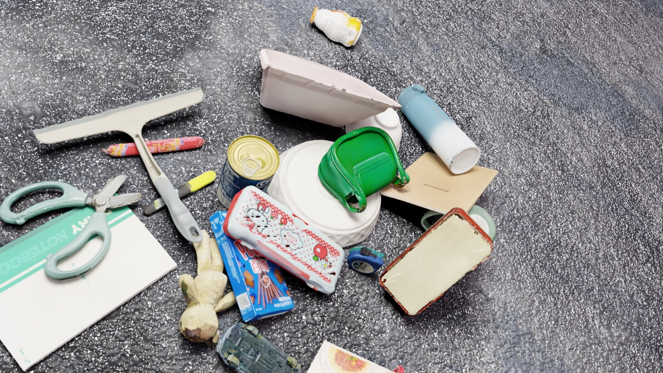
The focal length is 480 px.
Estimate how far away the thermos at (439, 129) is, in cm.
92.3
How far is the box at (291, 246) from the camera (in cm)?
68.8
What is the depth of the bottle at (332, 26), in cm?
101.2
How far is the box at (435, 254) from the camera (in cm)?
72.5
